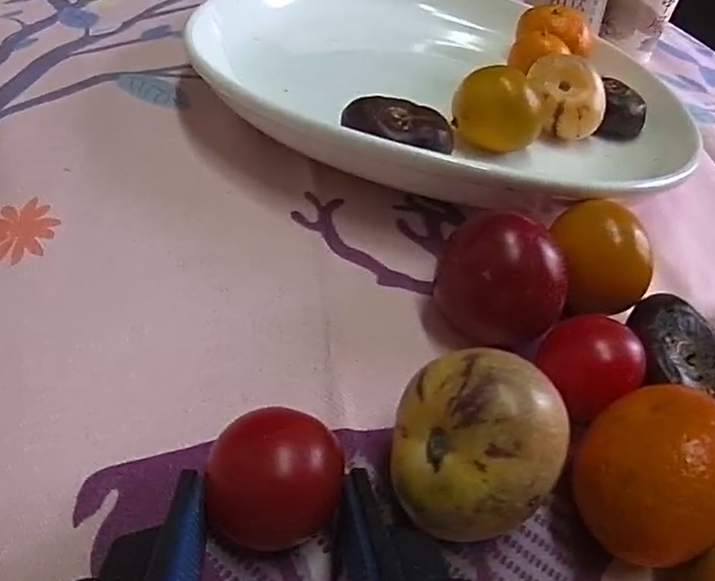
1. Along the viewing direction, how far away is the white oval plate at (280,46)? In meters, please. Digits only.
0.291
2. Camera-to-big orange at (660,474) range? In meters, please. Digits only.
0.107
3. How much more distant from the viewpoint is point (477,316) than point (429,477)? In meters, please. Digits only.
0.044
4. The small red round fruit at (275,464) to point (638,69), how far? In meters, please. Digits only.
0.316
5. Point (55,348) is less than 0.4 metres from camera, true? (yes/no)
yes
6. Looking at this photo, what's the depth of the small red round fruit at (275,464)? In meters, please. Digits only.
0.104
